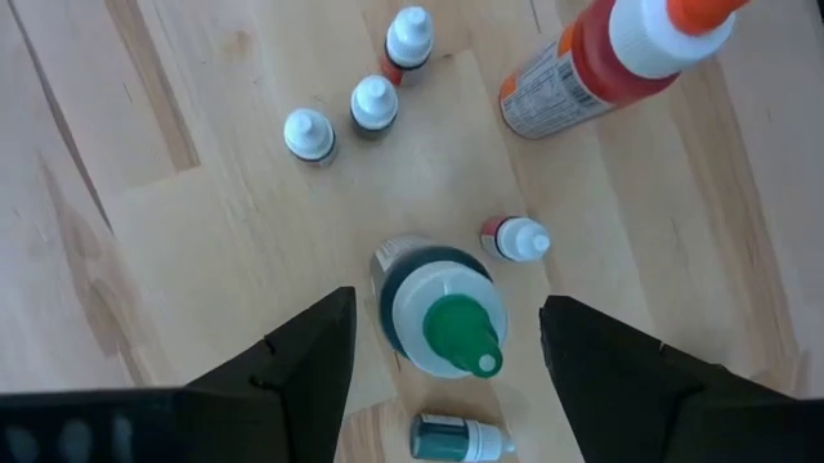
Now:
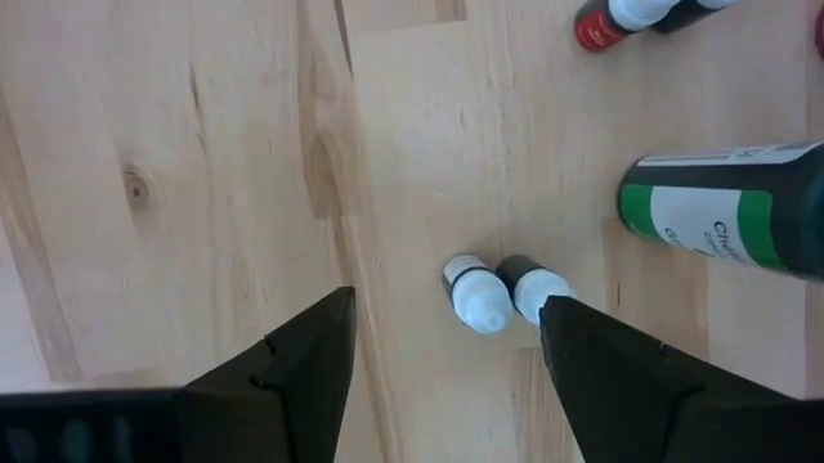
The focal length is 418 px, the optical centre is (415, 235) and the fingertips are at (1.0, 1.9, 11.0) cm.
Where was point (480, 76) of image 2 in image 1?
[226, 207]
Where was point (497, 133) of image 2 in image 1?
[251, 248]
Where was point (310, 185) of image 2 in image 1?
[95, 329]
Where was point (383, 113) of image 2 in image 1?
[147, 256]
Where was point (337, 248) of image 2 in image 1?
[133, 378]
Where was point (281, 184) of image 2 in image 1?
[67, 334]
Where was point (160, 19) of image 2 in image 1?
out of view
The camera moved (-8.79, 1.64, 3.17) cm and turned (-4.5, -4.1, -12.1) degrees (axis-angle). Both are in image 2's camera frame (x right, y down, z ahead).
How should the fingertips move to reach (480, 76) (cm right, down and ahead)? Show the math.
Same point in image 1: (226, 207)
Lens distortion: small
Without the rotation = (226, 207) rotated by (4.5, 4.1, 12.1) degrees = (272, 140)
Shift in x = 272 - 480 = -208 px
Pixels from centre = 272 - 415 = -143 px
Depth = (focal length × move right - pixels from centre × move ahead) / shift = (418 × (-8.79) - (-143) × 3.17) / (-208) = (-3674.22 - (-453.31)) / (-208) = -3220.91 / (-208) = 15.5 cm
Right of the camera = (x - centre x) × depth / focal length = (480 - 415) × 15.5 / 418 = 2.4 cm
Down from the camera = (y - centre y) × depth / focal length = (76 - 235) × 15.5 / 418 = -5.9 cm
From the fingertips = (right, down, depth) - fingertips = (2.4, -5.9, 15.5) - (1.0, 1.9, 11.0) = (1.4, -7.8, 4.5) cm
Between the fingers? no
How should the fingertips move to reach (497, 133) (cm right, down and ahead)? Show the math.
Same point in image 1: (251, 248)
Lens distortion: small
Without the rotation = (251, 248) rotated by (4.5, 4.1, 12.1) degrees = (288, 185)
Shift in x = 288 - 497 = -209 px
Pixels from centre = 288 - 415 = -127 px
Depth = (focal length × move right - pixels from centre × move ahead) / shift = (418 × (-8.79) - (-127) × 3.17) / (-209) = (-3674.22 - (-402.59)) / (-209) = -3271.63 / (-209) = 15.7 cm
Right of the camera = (x - centre x) × depth / focal length = (497 - 415) × 15.7 / 418 = 3.1 cm
Down from the camera = (y - centre y) × depth / focal length = (133 - 235) × 15.7 / 418 = -3.8 cm
From the fingertips = (right, down, depth) - fingertips = (3.1, -3.8, 15.7) - (1.0, 1.9, 11.0) = (2.1, -5.7, 4.7) cm
Between the fingers? no
